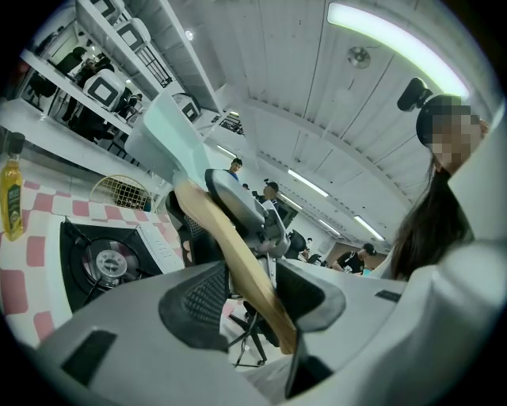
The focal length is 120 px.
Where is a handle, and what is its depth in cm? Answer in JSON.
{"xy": [238, 254], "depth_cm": 7.9}
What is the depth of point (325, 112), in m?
1.398
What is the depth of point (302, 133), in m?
2.112
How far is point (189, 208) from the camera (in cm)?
9.1
